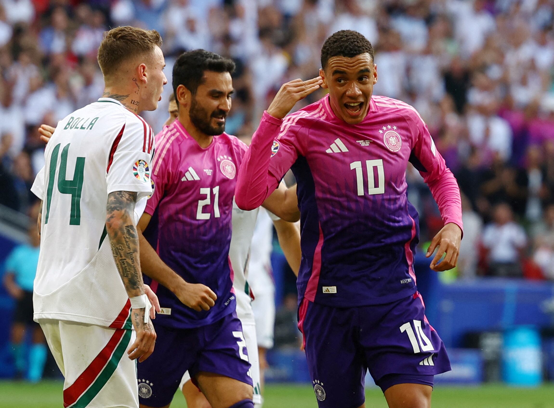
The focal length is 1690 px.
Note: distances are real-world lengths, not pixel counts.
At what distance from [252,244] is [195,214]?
587 centimetres

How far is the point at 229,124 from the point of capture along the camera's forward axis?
30.6 meters

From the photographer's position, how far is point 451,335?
2780 cm

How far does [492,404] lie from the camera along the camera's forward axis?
2181cm

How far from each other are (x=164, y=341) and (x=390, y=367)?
1902 millimetres

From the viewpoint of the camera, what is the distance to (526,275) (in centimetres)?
3006

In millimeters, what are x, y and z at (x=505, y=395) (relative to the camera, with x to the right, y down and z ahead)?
(3288, 2748, 24266)

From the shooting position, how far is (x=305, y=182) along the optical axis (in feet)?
32.6

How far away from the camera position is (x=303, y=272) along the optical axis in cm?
1011

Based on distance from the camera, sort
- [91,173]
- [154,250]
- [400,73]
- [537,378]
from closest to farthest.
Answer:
1. [91,173]
2. [154,250]
3. [537,378]
4. [400,73]

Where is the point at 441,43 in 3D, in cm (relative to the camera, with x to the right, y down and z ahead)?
(356, -349, 3669)

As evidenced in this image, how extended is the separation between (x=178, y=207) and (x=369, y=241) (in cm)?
155

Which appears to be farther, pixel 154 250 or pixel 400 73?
pixel 400 73

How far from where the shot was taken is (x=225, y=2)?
36.1 metres

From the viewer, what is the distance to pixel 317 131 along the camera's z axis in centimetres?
989

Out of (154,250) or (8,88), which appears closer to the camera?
(154,250)

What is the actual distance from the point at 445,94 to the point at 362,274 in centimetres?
2584

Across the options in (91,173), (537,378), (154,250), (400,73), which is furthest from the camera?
(400,73)

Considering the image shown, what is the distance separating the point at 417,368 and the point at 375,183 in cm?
109

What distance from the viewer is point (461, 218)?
9.70 meters

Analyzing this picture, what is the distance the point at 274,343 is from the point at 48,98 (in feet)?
20.6

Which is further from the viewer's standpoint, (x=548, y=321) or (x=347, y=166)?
(x=548, y=321)

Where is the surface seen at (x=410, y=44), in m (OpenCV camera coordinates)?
(2.92, -3.50, 37.00)
